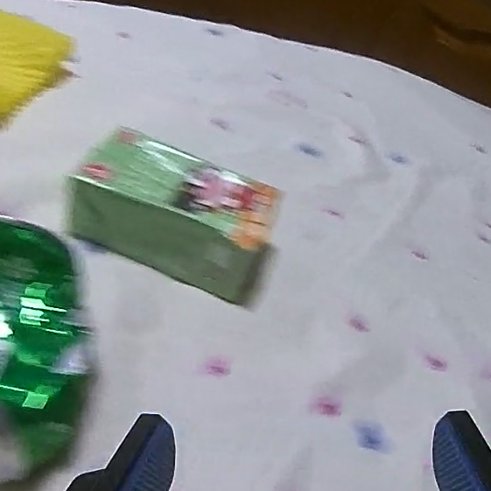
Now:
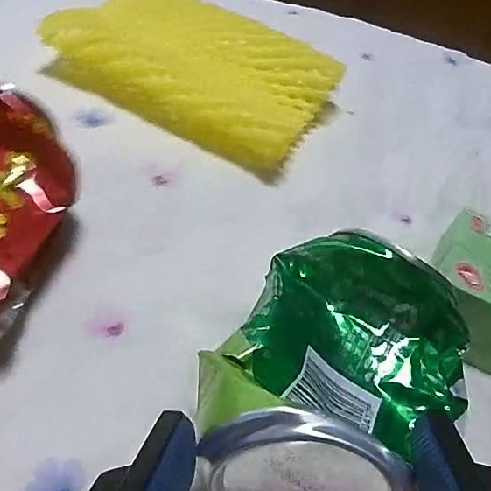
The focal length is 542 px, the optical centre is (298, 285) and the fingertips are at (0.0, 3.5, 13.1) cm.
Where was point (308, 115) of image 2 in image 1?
[37, 80]
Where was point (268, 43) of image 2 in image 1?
[17, 30]
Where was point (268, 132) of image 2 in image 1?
out of view
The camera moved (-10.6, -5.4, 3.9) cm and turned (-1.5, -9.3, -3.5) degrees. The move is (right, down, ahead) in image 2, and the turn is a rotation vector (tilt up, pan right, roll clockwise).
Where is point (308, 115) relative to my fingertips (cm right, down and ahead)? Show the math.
Match in image 1: (37, 80)
Lens distortion: too large to triangulate
Depth by eye ~ 25.8 cm
Right of the camera ~ 0.5 cm
Down from the camera ~ -8.4 cm
From the fingertips = (right, down, depth) - fingertips = (0.5, -8.4, 25.8) - (0.0, 3.5, 13.1) = (0.5, -11.9, 12.7) cm
Would closing now pinch that exact spot? no
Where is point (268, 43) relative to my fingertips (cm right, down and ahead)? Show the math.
Match in image 1: (17, 30)
Lens distortion: too large to triangulate
Depth by eye ~ 26.4 cm
Right of the camera ~ -1.6 cm
Down from the camera ~ -12.7 cm
From the fingertips = (right, down, depth) - fingertips = (-1.6, -12.7, 26.4) - (0.0, 3.5, 13.1) = (-1.6, -16.2, 13.3) cm
Would closing now pinch that exact spot? no
